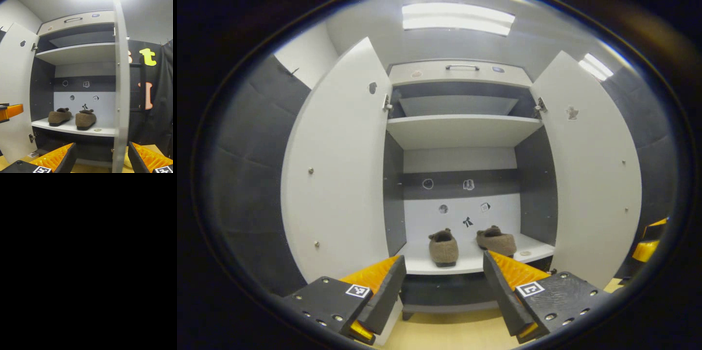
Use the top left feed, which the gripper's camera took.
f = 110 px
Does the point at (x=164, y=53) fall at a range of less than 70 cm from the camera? No
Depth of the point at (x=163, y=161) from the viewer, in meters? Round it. I'd say 0.06 m.
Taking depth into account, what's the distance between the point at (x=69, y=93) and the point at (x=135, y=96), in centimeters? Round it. Roughly 63 cm in a straight line.
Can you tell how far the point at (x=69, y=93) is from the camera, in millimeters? The camera is 792 mm from the point at (x=69, y=93).
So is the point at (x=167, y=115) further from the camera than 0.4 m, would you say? Yes
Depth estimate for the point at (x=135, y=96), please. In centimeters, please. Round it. About 95 cm from the camera.
